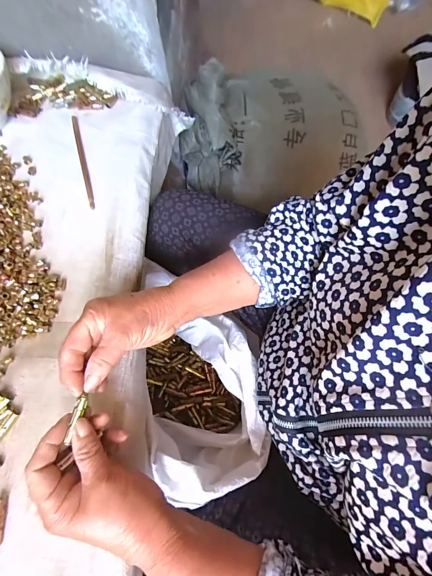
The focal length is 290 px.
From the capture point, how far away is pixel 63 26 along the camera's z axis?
1.429 ft

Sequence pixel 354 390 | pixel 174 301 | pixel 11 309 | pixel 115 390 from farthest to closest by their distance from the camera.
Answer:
1. pixel 11 309
2. pixel 115 390
3. pixel 174 301
4. pixel 354 390

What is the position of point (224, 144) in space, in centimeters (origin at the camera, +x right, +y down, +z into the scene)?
(1.9, -32.6, 66.9)

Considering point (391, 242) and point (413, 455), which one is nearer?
point (413, 455)

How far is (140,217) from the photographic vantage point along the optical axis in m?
0.40

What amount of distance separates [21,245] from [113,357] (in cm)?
24.0

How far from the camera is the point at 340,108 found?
0.76 m

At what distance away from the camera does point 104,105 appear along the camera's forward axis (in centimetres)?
46.6

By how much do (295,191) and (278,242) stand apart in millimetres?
480

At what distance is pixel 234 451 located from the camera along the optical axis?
406mm

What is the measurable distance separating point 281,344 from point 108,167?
341 mm

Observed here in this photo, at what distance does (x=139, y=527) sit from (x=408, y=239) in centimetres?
29.7

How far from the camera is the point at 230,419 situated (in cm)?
51.8

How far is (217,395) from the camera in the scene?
0.53 meters

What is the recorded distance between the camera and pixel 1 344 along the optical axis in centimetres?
34.5

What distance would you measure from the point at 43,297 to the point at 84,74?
0.34 m

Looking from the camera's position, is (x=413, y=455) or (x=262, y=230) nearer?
(x=413, y=455)

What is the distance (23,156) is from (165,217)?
0.24 meters

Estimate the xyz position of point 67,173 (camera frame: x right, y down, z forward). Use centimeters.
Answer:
(-21.6, -16.7, 42.7)

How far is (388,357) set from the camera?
8.02 inches

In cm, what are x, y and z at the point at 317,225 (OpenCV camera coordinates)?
(10.3, -6.4, 29.8)

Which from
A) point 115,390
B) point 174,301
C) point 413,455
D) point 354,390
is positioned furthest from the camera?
point 115,390
